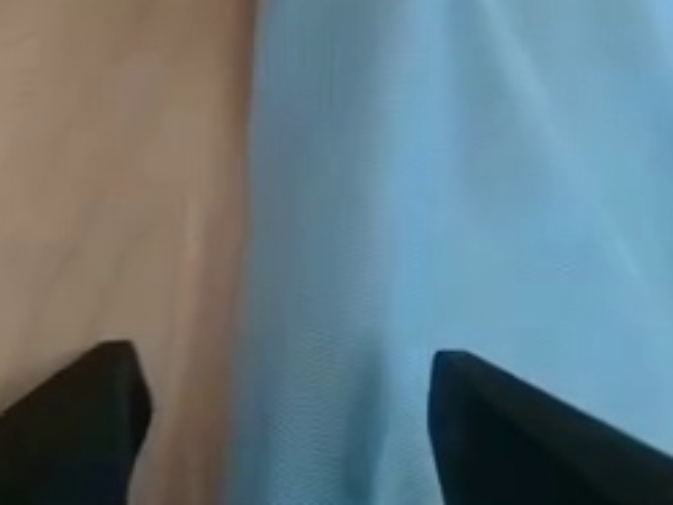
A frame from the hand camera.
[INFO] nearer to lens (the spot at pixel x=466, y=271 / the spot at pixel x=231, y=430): the spot at pixel x=231, y=430
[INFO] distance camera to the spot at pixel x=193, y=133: 12 cm
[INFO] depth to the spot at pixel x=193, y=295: 12 cm
